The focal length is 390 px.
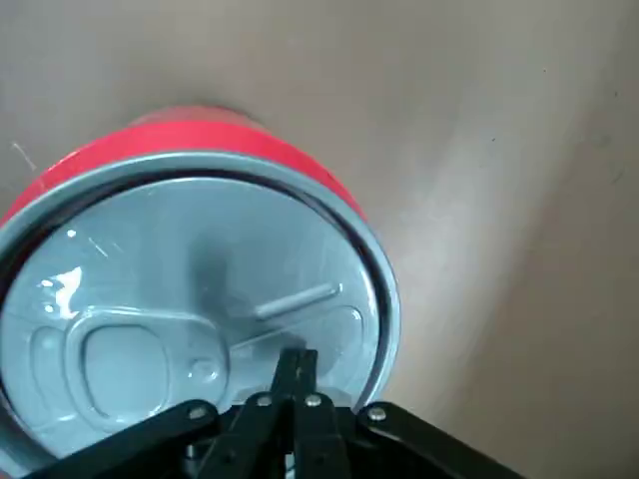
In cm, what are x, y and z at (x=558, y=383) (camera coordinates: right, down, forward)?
(34.6, 20.2, 55.9)

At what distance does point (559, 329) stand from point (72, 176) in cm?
58.3

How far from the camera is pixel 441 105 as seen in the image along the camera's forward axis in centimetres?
36.7

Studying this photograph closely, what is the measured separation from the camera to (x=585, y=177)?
0.445m

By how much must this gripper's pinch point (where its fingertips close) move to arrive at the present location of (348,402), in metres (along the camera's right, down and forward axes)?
(0.020, 0.019, 0.014)

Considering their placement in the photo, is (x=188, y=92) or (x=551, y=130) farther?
(x=551, y=130)

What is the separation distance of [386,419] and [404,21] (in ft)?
1.106

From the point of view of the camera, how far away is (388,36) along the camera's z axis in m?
0.332

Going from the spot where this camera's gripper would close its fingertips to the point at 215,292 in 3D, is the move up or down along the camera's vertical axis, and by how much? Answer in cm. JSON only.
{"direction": "up", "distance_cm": 3.3}

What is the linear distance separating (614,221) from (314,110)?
41.1 centimetres

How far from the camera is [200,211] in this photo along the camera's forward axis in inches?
5.28

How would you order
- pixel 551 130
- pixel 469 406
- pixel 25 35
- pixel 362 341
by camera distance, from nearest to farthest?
pixel 362 341
pixel 25 35
pixel 551 130
pixel 469 406

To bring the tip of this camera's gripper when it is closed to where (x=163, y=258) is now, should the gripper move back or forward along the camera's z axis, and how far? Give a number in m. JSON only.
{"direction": "back", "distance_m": 0.019}

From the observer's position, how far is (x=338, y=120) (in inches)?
13.56

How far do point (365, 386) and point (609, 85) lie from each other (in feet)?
1.458

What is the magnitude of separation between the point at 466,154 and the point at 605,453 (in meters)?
0.622

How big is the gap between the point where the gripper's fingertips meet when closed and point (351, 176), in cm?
24.1

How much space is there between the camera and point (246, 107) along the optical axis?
1.049 feet

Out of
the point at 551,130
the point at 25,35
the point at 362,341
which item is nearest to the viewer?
the point at 362,341

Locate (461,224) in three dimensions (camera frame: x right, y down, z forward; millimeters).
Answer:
(152, -23, 418)

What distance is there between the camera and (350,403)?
17.1cm

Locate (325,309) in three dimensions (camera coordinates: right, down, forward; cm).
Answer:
(0.2, 2.6, 15.5)

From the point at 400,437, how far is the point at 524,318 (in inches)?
18.55

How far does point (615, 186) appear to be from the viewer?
1.520 ft

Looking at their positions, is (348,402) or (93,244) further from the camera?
(348,402)

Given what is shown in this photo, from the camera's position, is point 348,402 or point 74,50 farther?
point 74,50

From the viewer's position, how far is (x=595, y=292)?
0.516 metres
